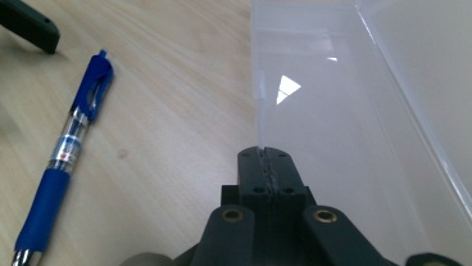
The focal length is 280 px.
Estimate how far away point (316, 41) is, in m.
0.207
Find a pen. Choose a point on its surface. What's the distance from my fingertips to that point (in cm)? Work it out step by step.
Where the fingertips would meet: at (258, 170), depth ~ 11.2 cm
Pen: at (33, 237), depth ~ 11.9 cm
Ahead = object depth - fingertip depth = 11.9 - 11.2 = 0.7 cm
Right of the fingertips ~ -9.6 cm
Down from the fingertips ~ 2.9 cm
Distance = sqrt(ahead**2 + right**2 + down**2) = sqrt(0.7**2 + (-9.6)**2 + 2.9**2) = 10.1 cm
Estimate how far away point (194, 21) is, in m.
0.220
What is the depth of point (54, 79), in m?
0.187
